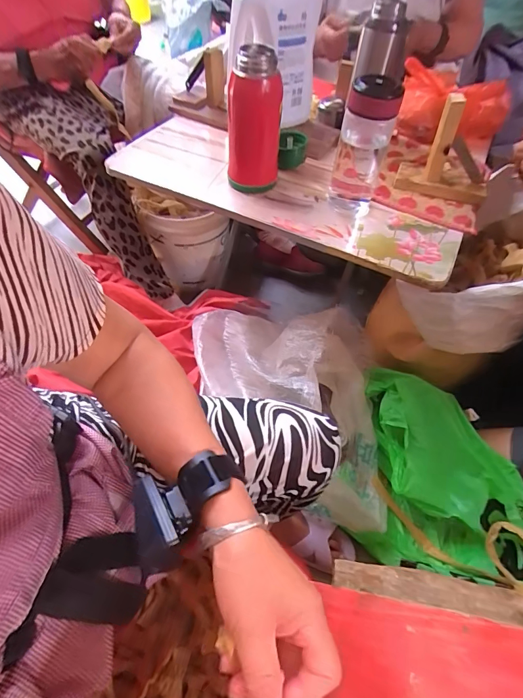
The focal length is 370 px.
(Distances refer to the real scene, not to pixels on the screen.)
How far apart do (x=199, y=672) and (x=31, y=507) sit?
1.082 ft

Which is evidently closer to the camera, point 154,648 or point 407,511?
point 154,648

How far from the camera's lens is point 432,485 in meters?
0.72

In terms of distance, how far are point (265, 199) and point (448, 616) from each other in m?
0.58

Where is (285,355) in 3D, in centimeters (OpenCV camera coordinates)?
(4.4, 1.3, 68.0)

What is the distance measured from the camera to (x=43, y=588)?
0.28 m

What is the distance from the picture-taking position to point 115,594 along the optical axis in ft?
1.09

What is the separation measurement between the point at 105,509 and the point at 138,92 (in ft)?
3.70

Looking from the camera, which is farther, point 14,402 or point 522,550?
point 522,550

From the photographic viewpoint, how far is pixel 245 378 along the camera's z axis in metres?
0.77

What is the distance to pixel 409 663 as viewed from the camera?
1.021 ft

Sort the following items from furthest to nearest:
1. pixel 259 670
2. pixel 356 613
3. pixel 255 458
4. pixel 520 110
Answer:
pixel 520 110, pixel 255 458, pixel 356 613, pixel 259 670

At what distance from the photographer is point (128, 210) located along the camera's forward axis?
2.923ft

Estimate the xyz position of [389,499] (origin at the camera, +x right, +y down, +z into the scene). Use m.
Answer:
(0.274, 0.322, 0.802)

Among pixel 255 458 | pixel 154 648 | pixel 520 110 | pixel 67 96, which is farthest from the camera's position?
pixel 520 110

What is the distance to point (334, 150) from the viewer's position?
0.74 meters

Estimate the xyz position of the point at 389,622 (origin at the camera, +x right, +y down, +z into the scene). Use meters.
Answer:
(0.113, 0.240, 0.328)

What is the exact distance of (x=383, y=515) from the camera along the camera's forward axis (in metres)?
0.76

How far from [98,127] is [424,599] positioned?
1044 millimetres

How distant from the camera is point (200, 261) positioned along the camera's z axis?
108.2cm

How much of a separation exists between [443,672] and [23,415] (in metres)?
0.39

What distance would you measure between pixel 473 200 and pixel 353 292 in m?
0.60

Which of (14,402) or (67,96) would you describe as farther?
(67,96)
